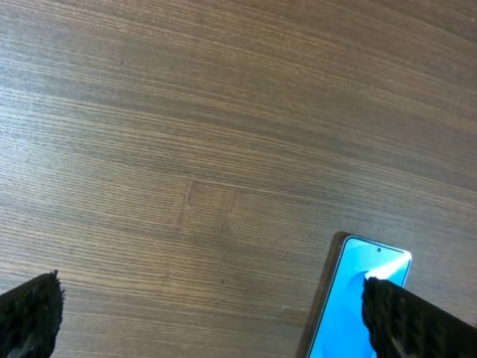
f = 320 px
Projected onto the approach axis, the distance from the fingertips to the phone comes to 16 cm.
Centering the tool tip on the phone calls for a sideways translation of 14 cm to the right.
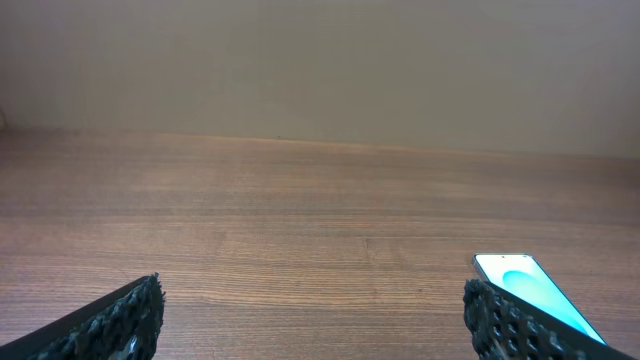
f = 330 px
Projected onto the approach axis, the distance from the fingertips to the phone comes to 20 cm.
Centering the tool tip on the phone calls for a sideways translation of 21 cm to the right.
